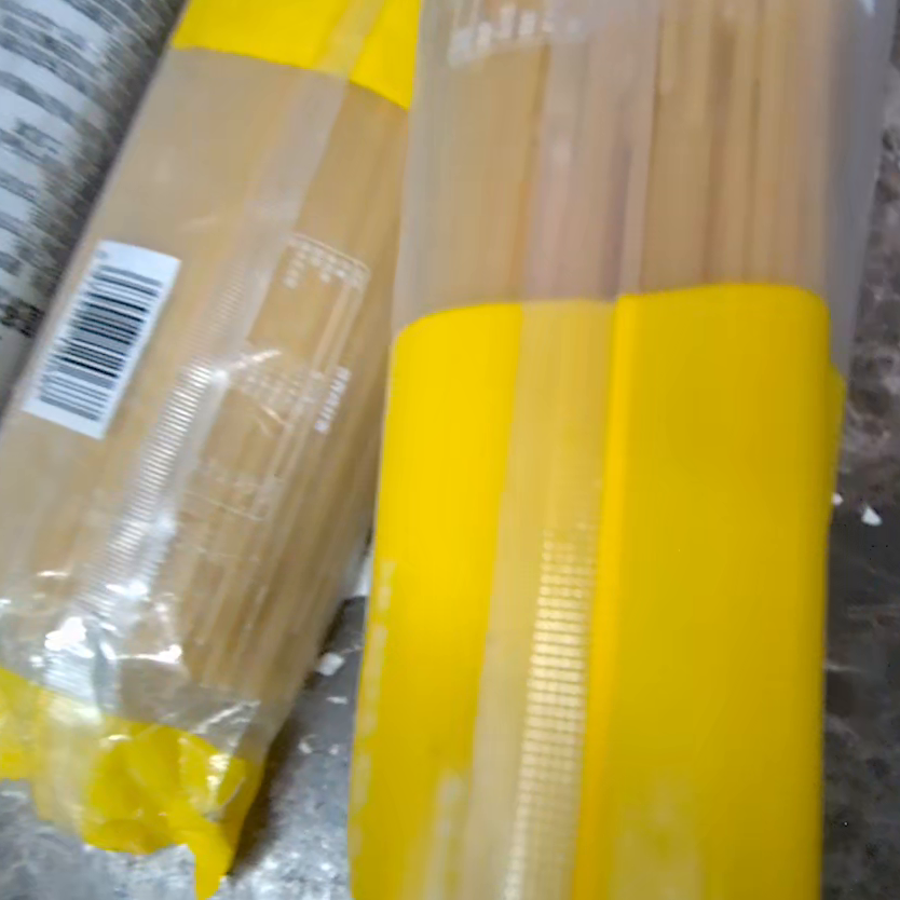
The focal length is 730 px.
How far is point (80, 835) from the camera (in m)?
0.15
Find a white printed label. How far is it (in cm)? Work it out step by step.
Position in the image: (112, 310)
Edges: (60, 424), (140, 247)
Size in pixels = sqrt((140 - 60)**2 + (424 - 247)**2) = 194 px
Real size ~ 3.8 cm
Distance = focal length * real size / size in pixels = 730 * 3.8 / 194 = 14.3 cm
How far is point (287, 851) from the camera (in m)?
0.15
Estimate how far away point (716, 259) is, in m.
0.07
